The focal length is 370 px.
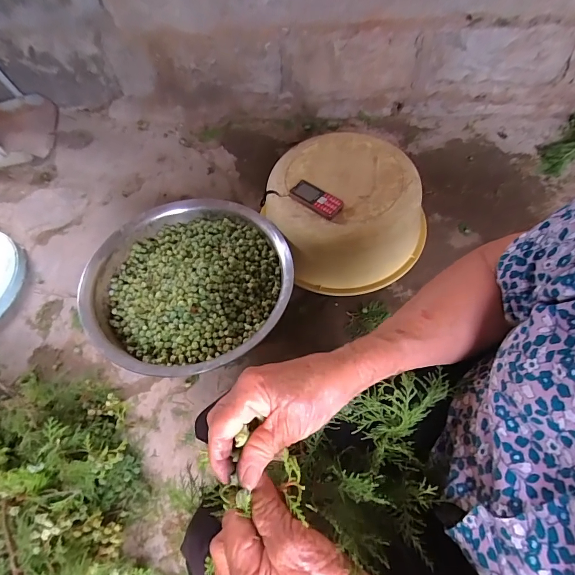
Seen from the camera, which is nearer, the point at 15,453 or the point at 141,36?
the point at 15,453

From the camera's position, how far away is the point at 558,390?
232mm

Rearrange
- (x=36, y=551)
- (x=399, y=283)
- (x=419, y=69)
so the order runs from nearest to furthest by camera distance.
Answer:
(x=36, y=551), (x=399, y=283), (x=419, y=69)

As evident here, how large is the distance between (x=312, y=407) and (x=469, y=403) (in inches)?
5.90

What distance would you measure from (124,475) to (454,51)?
127.8 cm

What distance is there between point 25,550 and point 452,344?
2.423 ft

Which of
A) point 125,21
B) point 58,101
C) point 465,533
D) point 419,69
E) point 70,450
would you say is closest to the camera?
point 465,533

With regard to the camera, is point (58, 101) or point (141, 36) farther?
point (58, 101)

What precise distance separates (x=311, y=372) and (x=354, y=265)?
2.013 feet

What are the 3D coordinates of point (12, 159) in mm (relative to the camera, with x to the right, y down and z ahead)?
(-918, -426, 1218)

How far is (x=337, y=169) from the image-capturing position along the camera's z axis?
2.837 ft

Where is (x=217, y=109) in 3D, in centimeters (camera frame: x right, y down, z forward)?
(-24.5, -62.4, 128.0)

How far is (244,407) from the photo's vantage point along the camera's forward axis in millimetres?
263

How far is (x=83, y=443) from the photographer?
2.311 ft

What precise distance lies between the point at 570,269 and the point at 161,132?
139.4cm

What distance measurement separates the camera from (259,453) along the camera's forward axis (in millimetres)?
264

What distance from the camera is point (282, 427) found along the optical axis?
0.861 feet

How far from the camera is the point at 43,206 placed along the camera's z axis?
1.189 metres

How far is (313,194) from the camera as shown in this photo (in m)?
0.828

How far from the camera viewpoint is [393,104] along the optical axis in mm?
1144

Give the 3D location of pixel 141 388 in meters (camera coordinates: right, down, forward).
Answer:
(-0.335, 0.231, 0.836)

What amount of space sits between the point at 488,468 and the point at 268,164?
3.584 feet

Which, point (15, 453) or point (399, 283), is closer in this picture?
point (15, 453)
